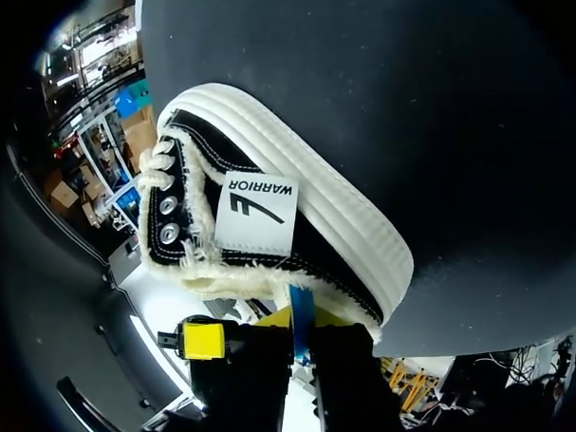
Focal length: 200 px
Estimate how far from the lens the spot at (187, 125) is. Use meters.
Around 0.113 m.
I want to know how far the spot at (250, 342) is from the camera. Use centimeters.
Around 6.8 cm.
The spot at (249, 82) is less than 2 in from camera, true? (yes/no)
No.
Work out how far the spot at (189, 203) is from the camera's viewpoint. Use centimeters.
Around 9.3 cm.
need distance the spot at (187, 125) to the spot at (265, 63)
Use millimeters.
Around 65 mm.
